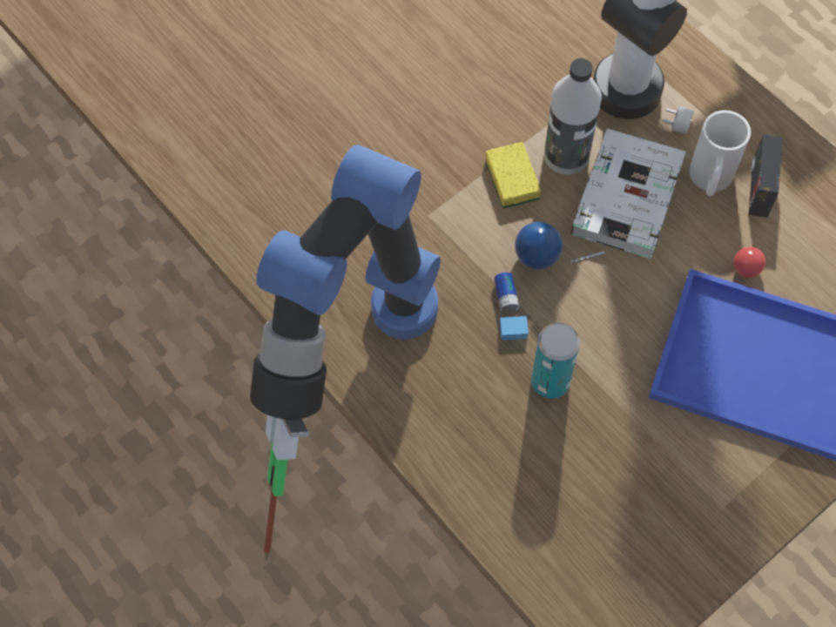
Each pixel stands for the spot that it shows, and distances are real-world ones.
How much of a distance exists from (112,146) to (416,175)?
696mm

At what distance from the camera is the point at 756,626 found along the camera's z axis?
8.272 ft

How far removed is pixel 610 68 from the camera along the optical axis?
190.8 centimetres

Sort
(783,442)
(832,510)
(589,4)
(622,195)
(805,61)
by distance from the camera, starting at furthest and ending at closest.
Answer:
1. (805,61)
2. (832,510)
3. (589,4)
4. (622,195)
5. (783,442)

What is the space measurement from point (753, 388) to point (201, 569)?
128.6cm

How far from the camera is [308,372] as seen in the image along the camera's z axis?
145.3cm

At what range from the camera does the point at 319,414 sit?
2.725 metres

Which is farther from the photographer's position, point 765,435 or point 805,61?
point 805,61

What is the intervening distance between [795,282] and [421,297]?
21.33 inches

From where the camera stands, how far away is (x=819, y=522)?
261.1 cm

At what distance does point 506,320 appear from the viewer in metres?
1.777

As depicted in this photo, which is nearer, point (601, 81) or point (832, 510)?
point (601, 81)

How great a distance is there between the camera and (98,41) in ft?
6.607

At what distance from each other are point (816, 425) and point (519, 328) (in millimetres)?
413

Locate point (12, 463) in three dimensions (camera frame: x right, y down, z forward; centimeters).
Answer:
(-84.0, 31.1, 268.5)

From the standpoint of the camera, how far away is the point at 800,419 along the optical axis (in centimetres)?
172.3

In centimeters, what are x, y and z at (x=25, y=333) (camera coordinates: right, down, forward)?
(-85.3, 4.3, 281.6)

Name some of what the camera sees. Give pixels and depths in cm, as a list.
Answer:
- pen (270, 523): 156.9 cm
- sponge (513, 175): 186.8 cm
